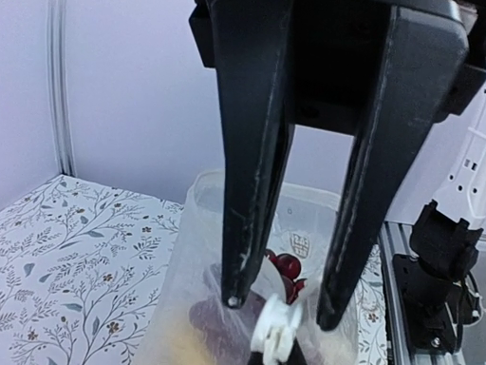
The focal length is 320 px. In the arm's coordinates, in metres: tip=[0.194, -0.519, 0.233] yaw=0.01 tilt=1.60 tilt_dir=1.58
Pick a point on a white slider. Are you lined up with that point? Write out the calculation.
White slider: at (276, 328)
Going straight down, the gripper lands: below the image
Error right in the image: about -0.002 m
Error up in the image: about -0.005 m (measured in the arm's xy plane; from this camera angle, the point appears above the landing spot)
Image right, in the arm's axes = (cos(yaw), sin(yaw)) = (cos(0.01), sin(0.01)) = (1.000, 0.010)
Image up, in the arm's axes = (-sin(yaw), cos(yaw)) = (-0.010, 1.000)
Move = error right * image right + error up * image up = -0.002 * (1.000, 0.010) + (-0.005) * (-0.010, 1.000) = (-0.002, -0.005) m
Target = tip + move = (0.194, -0.519) + (-0.002, -0.005) = (0.192, -0.524) m
Length of the move = sqrt((-0.002)^2 + (-0.005)^2) = 0.005 m
Lined up (within 0.02 m)? 0.005 < 0.02, so yes
